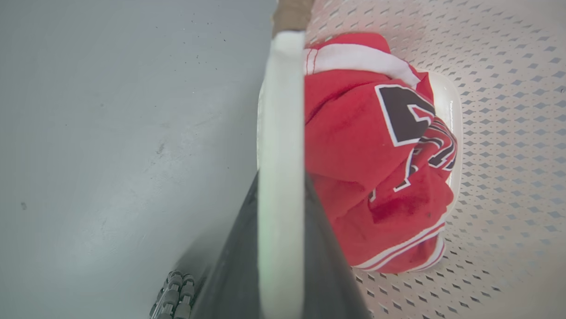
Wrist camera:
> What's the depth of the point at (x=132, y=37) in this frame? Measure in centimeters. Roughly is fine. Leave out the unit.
37
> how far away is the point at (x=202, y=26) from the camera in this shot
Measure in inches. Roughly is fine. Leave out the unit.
15
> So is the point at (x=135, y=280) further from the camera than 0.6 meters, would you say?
No.
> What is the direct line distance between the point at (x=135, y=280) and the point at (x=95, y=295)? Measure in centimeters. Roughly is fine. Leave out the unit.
7
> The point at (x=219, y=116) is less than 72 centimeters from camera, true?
Yes.
